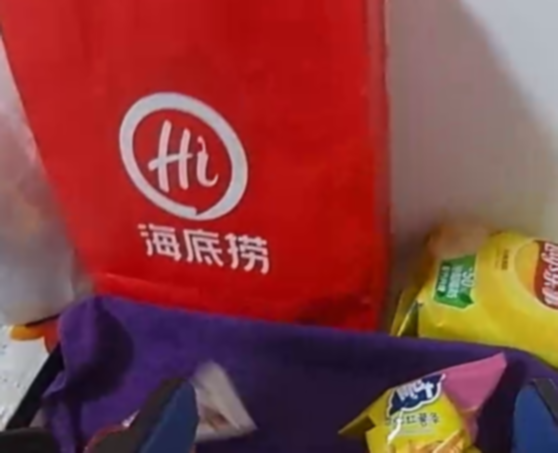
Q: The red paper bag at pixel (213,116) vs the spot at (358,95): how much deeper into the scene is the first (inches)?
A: 1.4 inches.
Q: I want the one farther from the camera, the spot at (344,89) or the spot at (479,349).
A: The spot at (479,349).
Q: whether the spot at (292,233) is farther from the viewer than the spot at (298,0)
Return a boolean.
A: True
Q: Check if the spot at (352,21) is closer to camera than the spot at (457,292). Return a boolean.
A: True
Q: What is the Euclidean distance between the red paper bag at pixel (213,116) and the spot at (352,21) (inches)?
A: 3.7 inches.
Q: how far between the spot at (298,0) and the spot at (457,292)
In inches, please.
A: 8.6 inches.
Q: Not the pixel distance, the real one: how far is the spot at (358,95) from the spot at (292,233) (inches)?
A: 3.9 inches.
